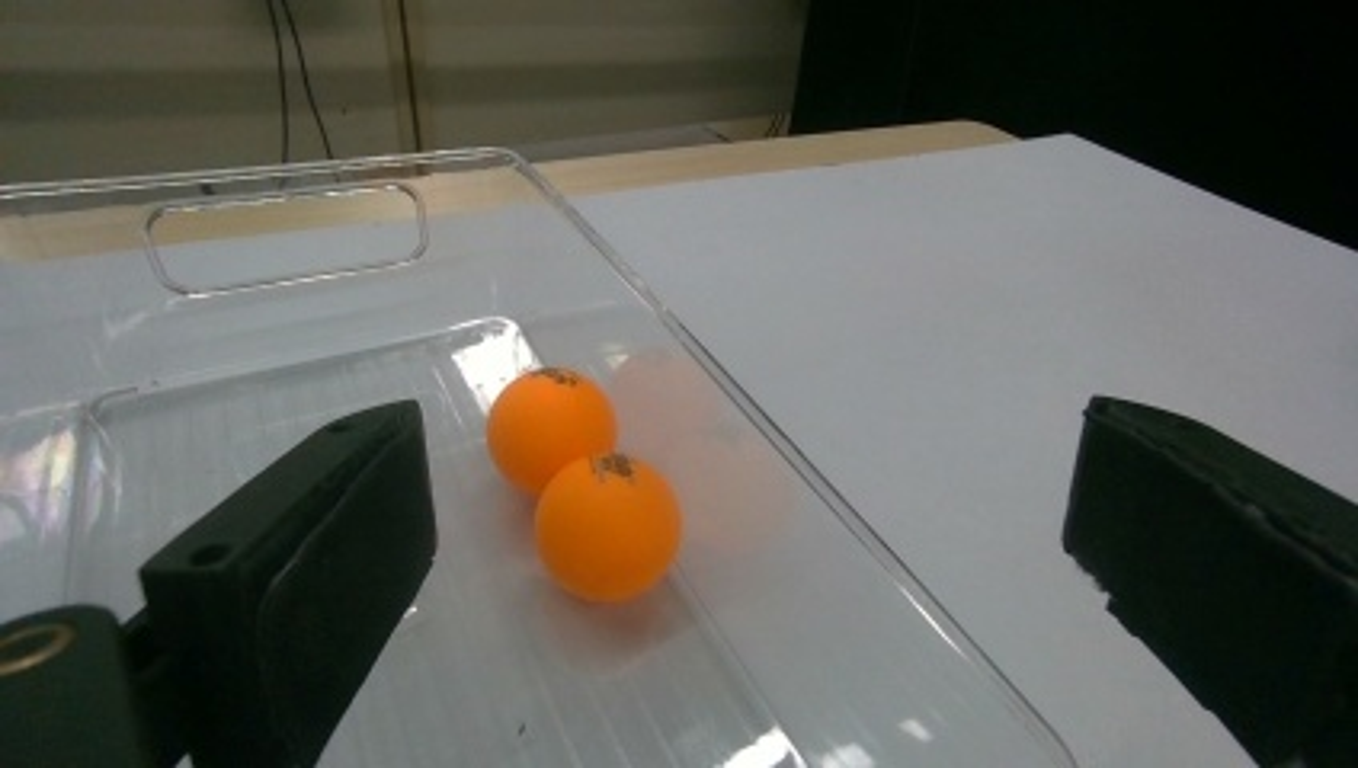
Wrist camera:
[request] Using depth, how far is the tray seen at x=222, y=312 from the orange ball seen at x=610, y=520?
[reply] Roughly 20.1 cm
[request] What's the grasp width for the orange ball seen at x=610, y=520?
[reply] Roughly 3.8 cm
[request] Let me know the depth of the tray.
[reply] Roughly 27.4 cm
